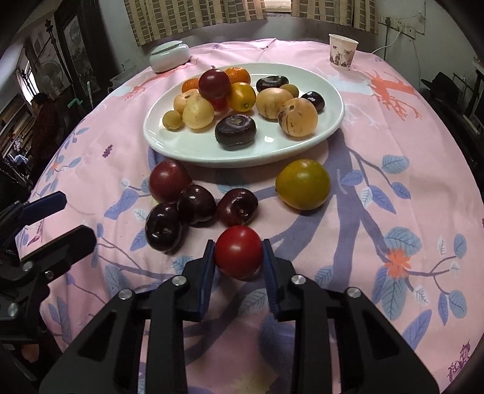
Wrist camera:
Seen in the photo, is the yellow-green fruit at (302, 184) positioned left or right of the dull red plum at (168, 181)? Answer: right
Relative to the dark cherry-like fruit at (237, 207), how far left/right, up/down and forward/back is the yellow-green fruit at (302, 184), using the camera's directions? A rough figure will do. Answer: right: 5 cm / up: 2 cm / back: 1 cm
The white plate at (302, 148) is fixed in place; which horizontal direction should the dull red plum at (168, 181) be shifted to reach it? Answer: right
Is the dark cherry-like fruit at (237, 207) narrow enough for a parallel gripper with a 2 cm stroke? Answer: nope
